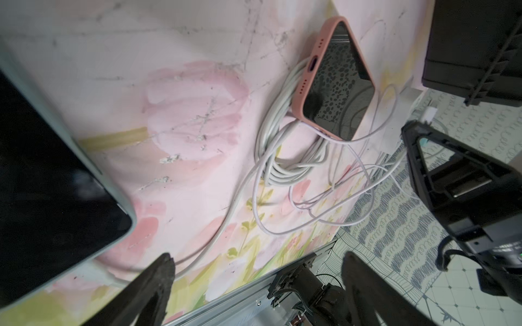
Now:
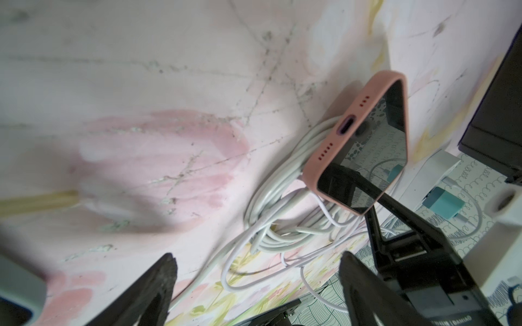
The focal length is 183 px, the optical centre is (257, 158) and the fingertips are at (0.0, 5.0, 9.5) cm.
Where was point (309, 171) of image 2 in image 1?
[294, 102]
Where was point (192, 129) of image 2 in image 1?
[210, 75]
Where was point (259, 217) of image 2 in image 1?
[265, 149]
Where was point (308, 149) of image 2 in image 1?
[291, 88]
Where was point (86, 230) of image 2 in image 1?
[152, 162]
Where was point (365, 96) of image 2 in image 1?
[321, 39]
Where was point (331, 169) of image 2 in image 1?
[311, 103]
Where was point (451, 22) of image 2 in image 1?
out of view
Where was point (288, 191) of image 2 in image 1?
[283, 124]
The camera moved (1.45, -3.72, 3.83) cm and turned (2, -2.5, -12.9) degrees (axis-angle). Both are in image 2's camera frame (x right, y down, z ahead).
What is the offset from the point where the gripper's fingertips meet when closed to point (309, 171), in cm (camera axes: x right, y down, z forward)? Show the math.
Same point in image 1: (294, 102)
Lens distortion: small, but non-square pixels can throw off triangulation
Depth by eye ≈ 10.6 cm
Right of the camera = (x − centre x) × depth ÷ focal length = (309 − 257) × 10.6 ÷ 183 = 3.0 cm
Down from the camera = (y − centre y) × depth ÷ focal length = (171 − 158) × 10.6 ÷ 183 = 0.8 cm
From the fingertips = (right, down, depth) − fingertips = (3.0, 0.8, 10.6) − (0.0, 5.0, 9.5) = (3.0, -4.2, 1.1) cm
Would closing now pinch that exact spot? no
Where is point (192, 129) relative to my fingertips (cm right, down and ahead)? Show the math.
Same point in image 1: (210, 75)
Lens distortion: small, but non-square pixels can throw off triangulation
Depth by eye ≈ 7.8 cm
Right of the camera = (x − centre x) × depth ÷ focal length = (192 − 257) × 7.8 ÷ 183 = -2.8 cm
Down from the camera = (y − centre y) × depth ÷ focal length = (129 − 158) × 7.8 ÷ 183 = -1.2 cm
From the fingertips = (right, down, depth) − fingertips = (-2.8, -1.2, 7.8) − (0.0, 5.0, 9.5) = (-2.8, -6.2, -1.7) cm
Would closing now pinch that exact spot? no
